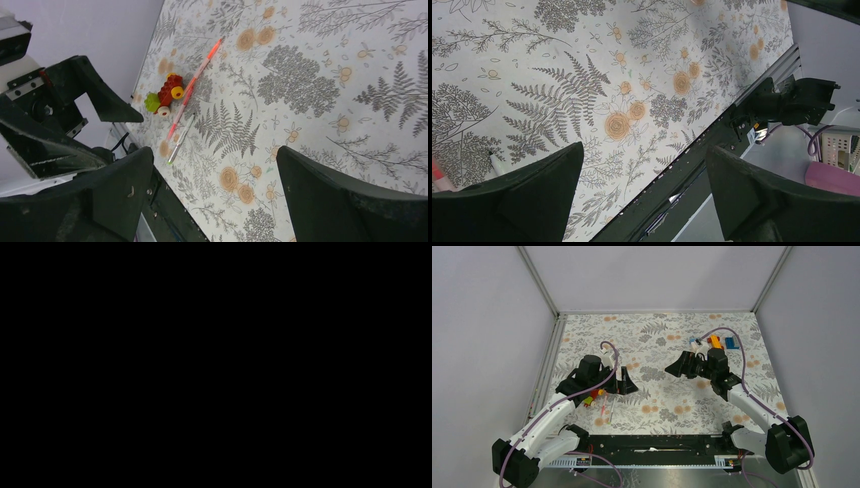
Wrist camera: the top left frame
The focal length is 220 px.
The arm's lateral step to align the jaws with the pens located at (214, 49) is 0.003 m to the left.
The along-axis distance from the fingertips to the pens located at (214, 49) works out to 0.302 m.
